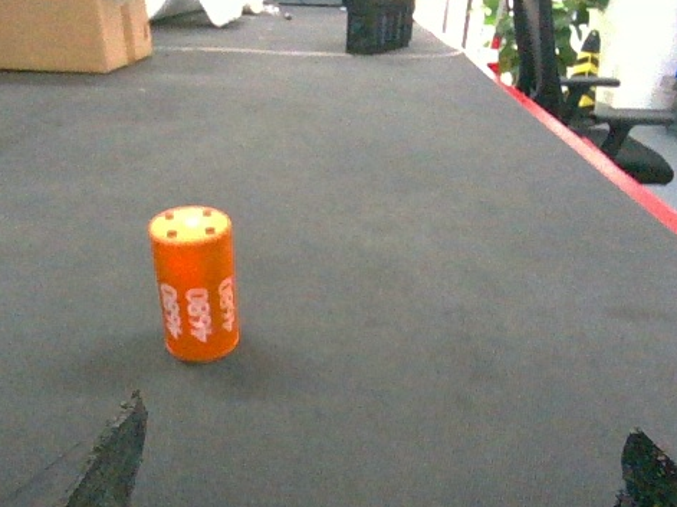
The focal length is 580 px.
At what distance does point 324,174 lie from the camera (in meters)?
0.663

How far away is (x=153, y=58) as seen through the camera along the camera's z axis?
1.330m

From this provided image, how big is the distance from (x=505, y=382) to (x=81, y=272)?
0.313 metres

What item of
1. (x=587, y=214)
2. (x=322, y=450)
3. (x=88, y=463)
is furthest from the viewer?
(x=587, y=214)

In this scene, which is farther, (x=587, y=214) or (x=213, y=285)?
(x=587, y=214)

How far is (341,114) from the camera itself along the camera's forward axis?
92.3cm

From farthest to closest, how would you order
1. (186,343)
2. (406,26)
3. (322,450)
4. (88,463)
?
1. (406,26)
2. (186,343)
3. (322,450)
4. (88,463)

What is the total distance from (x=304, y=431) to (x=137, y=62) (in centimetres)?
119.2

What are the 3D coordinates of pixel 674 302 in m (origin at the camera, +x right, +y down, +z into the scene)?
(0.246, 0.036, 0.432)

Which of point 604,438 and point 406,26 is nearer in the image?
point 604,438

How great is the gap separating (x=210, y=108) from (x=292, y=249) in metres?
0.521

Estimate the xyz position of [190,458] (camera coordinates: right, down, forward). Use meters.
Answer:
(-0.073, 0.101, 0.274)

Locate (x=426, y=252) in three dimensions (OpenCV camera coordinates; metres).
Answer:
(0.073, 0.000, 0.489)

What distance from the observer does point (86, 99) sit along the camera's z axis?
3.111 feet

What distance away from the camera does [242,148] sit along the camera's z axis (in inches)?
29.01

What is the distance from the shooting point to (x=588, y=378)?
346 mm

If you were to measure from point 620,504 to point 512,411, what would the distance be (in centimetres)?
22.9

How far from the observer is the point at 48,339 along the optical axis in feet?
1.149

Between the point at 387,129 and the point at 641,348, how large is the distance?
540 millimetres

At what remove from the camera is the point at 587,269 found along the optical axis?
475mm

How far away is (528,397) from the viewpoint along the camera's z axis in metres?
0.328

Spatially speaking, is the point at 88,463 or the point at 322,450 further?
the point at 322,450

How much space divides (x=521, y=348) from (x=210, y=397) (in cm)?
19.6
